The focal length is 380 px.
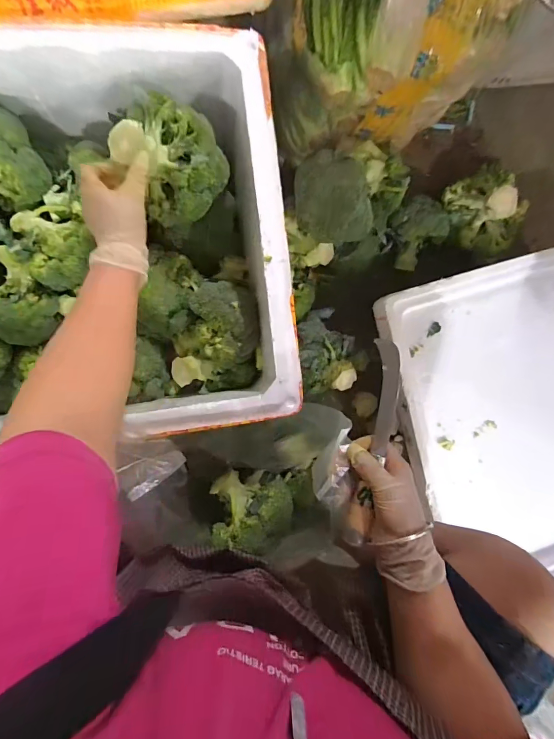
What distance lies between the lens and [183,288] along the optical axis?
1.709 feet

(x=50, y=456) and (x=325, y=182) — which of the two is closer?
(x=50, y=456)

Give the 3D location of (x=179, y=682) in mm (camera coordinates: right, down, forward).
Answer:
(-56, 179, 213)

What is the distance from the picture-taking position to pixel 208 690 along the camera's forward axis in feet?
0.71

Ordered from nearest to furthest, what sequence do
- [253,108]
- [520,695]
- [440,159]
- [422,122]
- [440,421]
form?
[520,695] → [253,108] → [422,122] → [440,421] → [440,159]

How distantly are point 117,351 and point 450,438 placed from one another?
1.915ft

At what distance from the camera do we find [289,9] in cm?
52.9

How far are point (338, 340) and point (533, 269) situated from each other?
0.37 m

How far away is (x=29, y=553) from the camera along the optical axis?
19.3cm

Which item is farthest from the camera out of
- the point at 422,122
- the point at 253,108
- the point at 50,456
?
the point at 422,122

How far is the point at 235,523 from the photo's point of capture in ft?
1.68

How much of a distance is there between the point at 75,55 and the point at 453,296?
0.63 metres

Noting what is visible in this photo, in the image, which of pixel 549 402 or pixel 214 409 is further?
pixel 549 402

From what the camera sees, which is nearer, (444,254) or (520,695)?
(520,695)

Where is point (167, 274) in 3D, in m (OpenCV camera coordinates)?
(-0.150, -0.129, 0.511)

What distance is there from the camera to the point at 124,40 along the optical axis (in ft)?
1.36

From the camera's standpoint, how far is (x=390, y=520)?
0.34m

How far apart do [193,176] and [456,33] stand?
36.3 cm

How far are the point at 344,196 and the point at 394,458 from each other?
1.198ft

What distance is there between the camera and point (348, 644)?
38.9 cm

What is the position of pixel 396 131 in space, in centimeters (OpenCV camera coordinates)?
(19.1, -38.2, 61.0)

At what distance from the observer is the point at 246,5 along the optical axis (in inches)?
18.73

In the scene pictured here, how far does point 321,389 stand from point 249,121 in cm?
44.5
